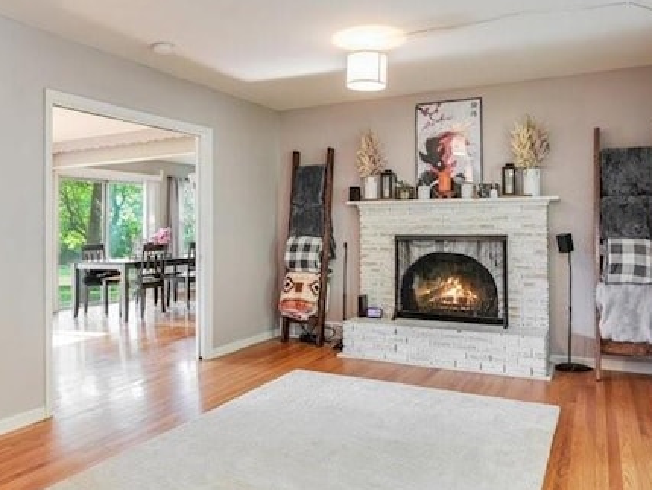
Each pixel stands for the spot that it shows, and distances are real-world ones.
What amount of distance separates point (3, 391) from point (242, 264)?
258 cm

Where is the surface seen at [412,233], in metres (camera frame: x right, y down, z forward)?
(0.85, -0.11, 5.27)

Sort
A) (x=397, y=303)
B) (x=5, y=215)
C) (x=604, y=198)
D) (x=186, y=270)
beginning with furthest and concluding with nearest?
(x=186, y=270)
(x=397, y=303)
(x=604, y=198)
(x=5, y=215)

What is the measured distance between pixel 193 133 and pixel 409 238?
2276 millimetres

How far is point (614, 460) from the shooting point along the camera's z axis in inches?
110

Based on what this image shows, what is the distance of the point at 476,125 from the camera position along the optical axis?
16.5 ft

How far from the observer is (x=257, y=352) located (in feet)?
17.3

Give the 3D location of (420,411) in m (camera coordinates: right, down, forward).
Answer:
(0.62, 1.09, 3.53)

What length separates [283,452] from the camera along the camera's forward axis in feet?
9.55

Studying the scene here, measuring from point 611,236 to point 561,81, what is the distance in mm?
1439

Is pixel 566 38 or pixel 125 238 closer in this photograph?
pixel 566 38

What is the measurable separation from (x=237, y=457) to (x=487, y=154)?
11.6ft

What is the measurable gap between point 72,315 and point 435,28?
6.31 meters

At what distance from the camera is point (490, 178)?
16.4 feet

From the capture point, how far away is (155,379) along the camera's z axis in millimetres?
4331

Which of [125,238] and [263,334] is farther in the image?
[125,238]

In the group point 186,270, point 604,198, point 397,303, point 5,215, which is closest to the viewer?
point 5,215

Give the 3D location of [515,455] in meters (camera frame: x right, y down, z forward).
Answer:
(1.01, 1.12, 2.85)

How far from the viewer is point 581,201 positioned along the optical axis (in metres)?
4.65

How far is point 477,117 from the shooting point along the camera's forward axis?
16.4ft

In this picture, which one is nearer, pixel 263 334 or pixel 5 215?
pixel 5 215

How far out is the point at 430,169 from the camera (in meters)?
5.23

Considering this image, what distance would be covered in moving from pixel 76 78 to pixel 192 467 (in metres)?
2.70
